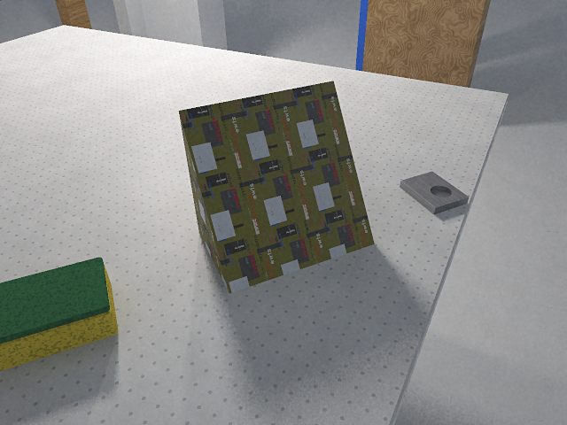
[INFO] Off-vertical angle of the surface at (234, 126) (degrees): 35
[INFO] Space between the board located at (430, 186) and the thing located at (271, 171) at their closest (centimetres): 8.6
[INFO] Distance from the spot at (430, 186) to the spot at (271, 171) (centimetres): 20.9
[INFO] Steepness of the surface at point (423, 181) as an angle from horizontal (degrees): 0
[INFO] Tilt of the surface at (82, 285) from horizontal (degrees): 0
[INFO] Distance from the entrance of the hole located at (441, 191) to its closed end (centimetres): 0.5
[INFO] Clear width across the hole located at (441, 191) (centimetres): 2.4
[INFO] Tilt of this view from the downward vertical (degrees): 53
